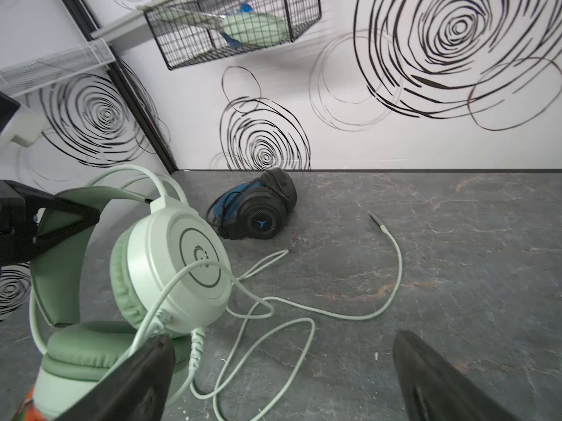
Query: The spot at pixel (384, 346) or the spot at pixel (89, 101): which one is farther away from the camera?
Result: the spot at pixel (89, 101)
Query: Find the distance between the spot at pixel (224, 357) and the camera. Round it.
Result: 34 centimeters
Query: Give me the depth of the spot at pixel (501, 134). Round it.
Result: 45 centimeters
Query: Work out how far the spot at pixel (470, 68) is from the camera's viewpoint. Round it.
Result: 41 centimeters
Query: Please report the distance between the lens and the spot at pixel (60, 368). Round it.
Result: 17 centimeters
Query: Can you estimate how far the spot at pixel (224, 357) is from the spot at pixel (501, 134)? Round it.
Result: 62 centimeters
Query: Tell me how far into the scene the spot at pixel (368, 209) sits, measured from the camera. Round it.
Result: 48 centimeters
